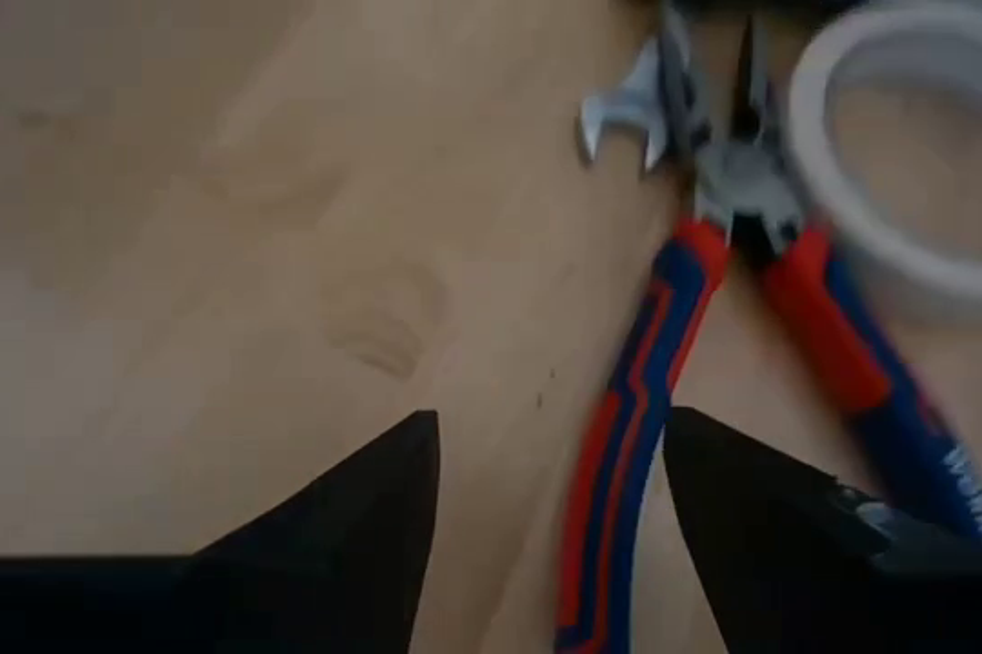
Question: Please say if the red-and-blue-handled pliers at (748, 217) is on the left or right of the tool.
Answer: Looks like right.

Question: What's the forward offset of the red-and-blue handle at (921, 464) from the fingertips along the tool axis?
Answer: Something like 0.9in.

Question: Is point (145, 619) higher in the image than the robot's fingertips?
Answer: No.

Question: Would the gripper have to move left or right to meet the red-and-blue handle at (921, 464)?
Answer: Right, judging by the image.

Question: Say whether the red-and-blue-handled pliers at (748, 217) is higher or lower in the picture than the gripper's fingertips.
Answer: The red-and-blue-handled pliers at (748, 217) is higher in the picture.

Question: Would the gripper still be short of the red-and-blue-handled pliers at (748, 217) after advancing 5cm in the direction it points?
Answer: Yes.

